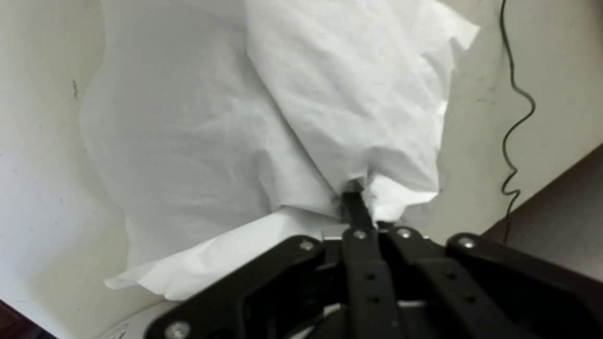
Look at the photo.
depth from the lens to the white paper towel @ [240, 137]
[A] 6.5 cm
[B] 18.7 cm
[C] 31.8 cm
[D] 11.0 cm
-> [B] 18.7 cm
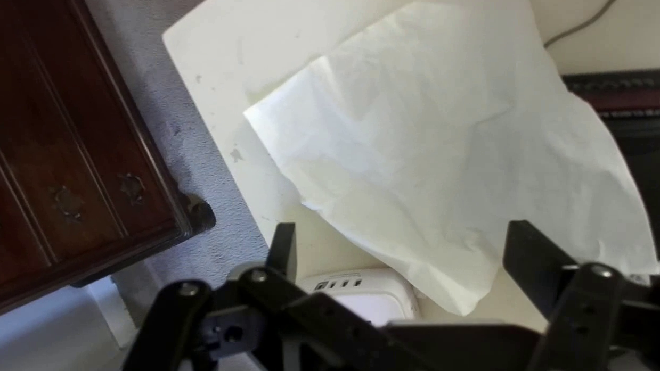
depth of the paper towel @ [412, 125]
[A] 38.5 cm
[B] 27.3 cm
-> [B] 27.3 cm
